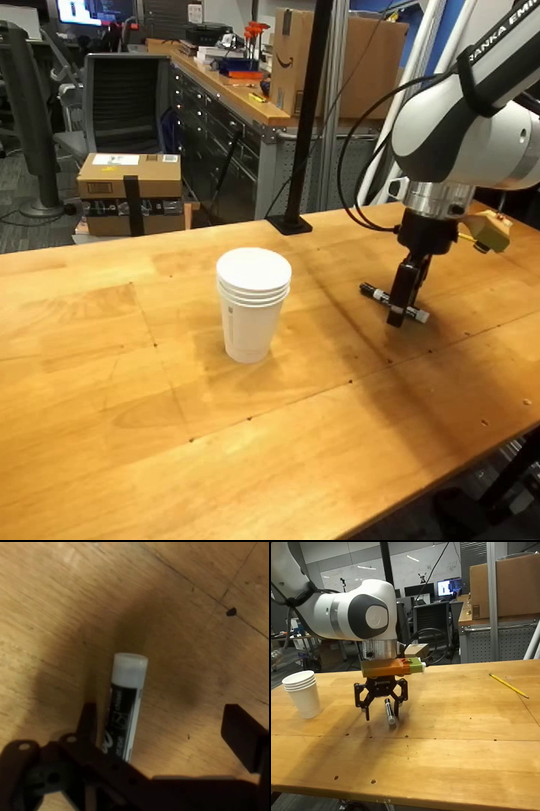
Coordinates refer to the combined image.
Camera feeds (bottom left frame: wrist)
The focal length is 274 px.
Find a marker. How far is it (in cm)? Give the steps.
Pixel: (124, 706)
Edges: (109, 704), (139, 709)
Apparent size = sqrt((139 - 109)**2 + (709 - 704)**2) = 30 px
Real size ~ 1.6 cm
Distance from the camera = focal length * real size / apparent size = 274 * 1.6 / 30 = 14.6 cm
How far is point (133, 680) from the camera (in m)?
0.138
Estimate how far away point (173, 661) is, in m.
0.159
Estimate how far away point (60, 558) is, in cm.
13.3
